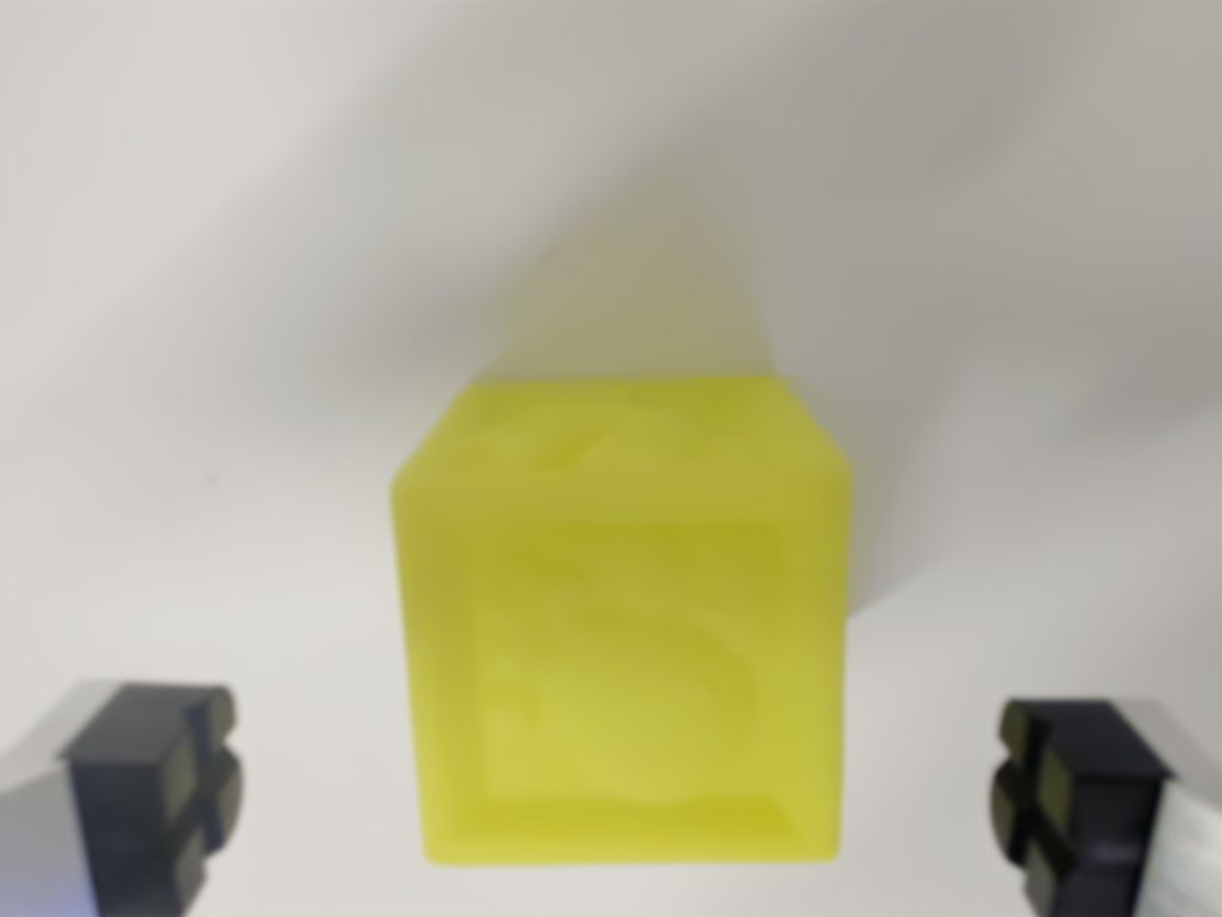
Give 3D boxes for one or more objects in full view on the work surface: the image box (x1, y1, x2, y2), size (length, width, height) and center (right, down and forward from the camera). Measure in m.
1. yellow cube: [393, 376, 850, 864]; [0.052, 0.051, 0.058]; [0.003, 0.018, 0.142] m

